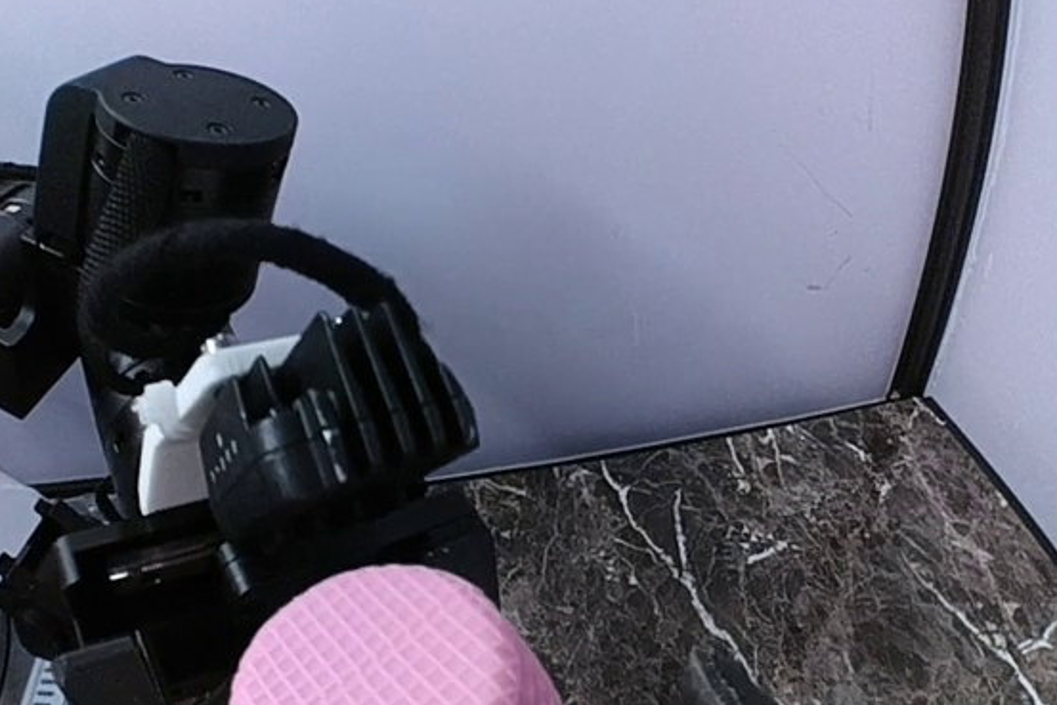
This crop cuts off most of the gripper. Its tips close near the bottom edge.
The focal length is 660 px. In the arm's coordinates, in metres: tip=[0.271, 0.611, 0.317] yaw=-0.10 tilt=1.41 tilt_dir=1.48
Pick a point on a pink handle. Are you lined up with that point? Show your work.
Pink handle: pixel (392, 700)
Spot straight below the gripper: (485, 694)
Gap right in the picture ≈ -0.009 m
Gap up in the picture ≈ -0.015 m
Picture right, in the arm's axes = (cos(yaw), sin(yaw)) = (cos(-0.10), sin(-0.10)) = (0.995, -0.100)
Picture up, in the arm's axes = (-sin(yaw), cos(yaw)) = (0.100, 0.995)
Move = gap right * picture right + gap up * picture up = -0.009 * (0.995, -0.100) + (-0.015) * (0.100, 0.995) = (-0.010, -0.014) m
New position = tip + move = (0.271, 0.611) + (-0.010, -0.014) = (0.261, 0.597) m
Distance to move = sqrt((-0.010)^2 + (-0.014)^2) = 0.017 m
Lined up (within 0.02 m)? 0.017 < 0.02, so yes
